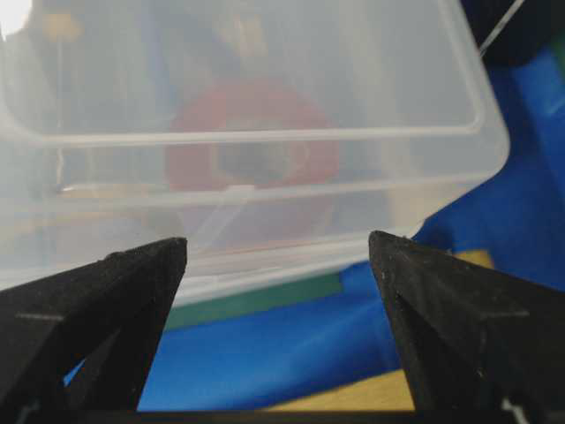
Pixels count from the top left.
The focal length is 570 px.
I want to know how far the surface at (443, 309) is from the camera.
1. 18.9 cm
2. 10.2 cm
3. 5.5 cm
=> 2.
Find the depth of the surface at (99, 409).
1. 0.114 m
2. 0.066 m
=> 1.
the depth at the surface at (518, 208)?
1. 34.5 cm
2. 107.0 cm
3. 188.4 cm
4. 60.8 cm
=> 1.
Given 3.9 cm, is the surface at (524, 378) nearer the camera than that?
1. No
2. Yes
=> 1.
